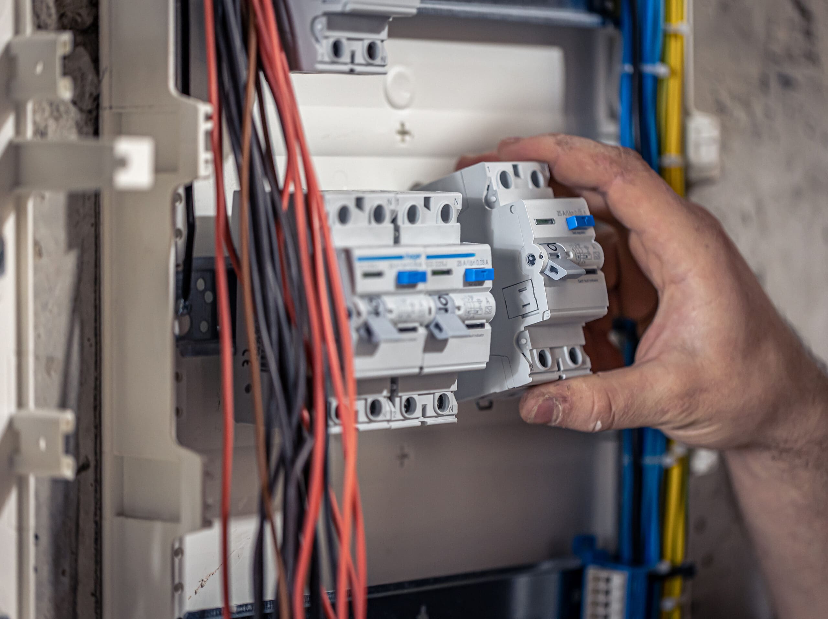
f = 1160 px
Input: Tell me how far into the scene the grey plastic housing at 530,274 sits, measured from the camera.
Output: 420 mm.
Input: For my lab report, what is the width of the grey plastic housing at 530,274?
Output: 41 mm.
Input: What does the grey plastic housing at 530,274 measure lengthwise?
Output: 82 mm.
